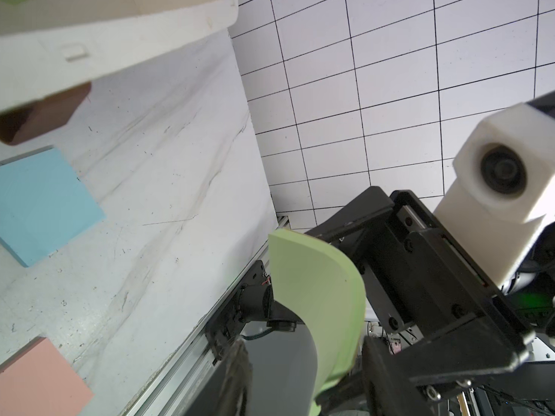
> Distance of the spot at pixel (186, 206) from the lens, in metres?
0.418
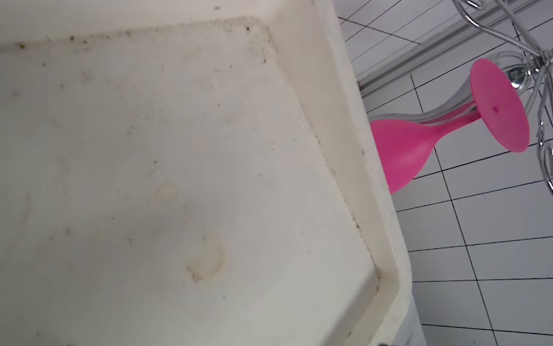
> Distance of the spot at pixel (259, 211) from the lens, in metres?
0.155
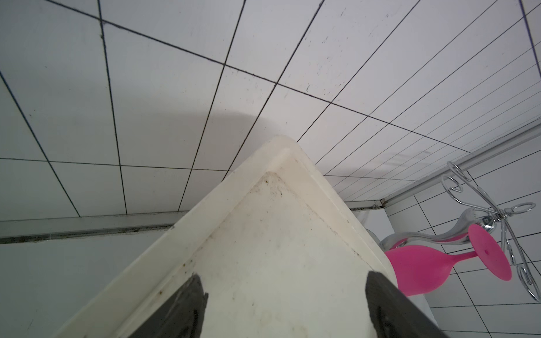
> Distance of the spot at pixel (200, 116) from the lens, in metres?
0.211
